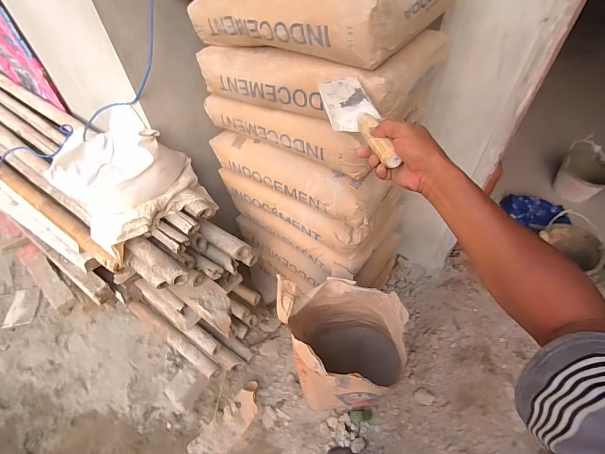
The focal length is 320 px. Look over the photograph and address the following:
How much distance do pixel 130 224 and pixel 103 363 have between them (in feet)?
3.244

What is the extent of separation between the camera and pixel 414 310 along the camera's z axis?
145.1cm

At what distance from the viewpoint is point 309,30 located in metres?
0.621

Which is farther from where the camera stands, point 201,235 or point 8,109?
point 8,109

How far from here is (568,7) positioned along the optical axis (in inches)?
26.66

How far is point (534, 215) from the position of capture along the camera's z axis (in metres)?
1.704

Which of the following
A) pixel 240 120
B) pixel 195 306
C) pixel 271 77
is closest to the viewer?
pixel 271 77

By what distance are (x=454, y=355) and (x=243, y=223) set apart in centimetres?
104.1

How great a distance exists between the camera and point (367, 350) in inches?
47.09

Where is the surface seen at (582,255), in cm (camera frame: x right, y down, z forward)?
(134.5, 13.7, 147.3)

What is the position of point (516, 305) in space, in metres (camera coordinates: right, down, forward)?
(0.252, 0.093, 0.364)

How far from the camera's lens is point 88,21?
0.830 m

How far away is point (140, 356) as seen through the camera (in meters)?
1.438

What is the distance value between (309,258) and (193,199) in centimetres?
43.1

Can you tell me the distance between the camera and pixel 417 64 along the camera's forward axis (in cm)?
69.8

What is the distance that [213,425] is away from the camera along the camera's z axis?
4.251 feet

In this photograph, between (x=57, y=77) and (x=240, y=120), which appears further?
(x=57, y=77)

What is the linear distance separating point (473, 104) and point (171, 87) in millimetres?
941

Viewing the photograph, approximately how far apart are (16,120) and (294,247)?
1324 millimetres

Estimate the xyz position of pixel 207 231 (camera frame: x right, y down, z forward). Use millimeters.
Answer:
(-317, 14, 1063)

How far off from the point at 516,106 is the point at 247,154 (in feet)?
2.590

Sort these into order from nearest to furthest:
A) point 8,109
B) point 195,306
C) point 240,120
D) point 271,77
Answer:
point 271,77 < point 240,120 < point 195,306 < point 8,109

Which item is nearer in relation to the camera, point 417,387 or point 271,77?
point 271,77
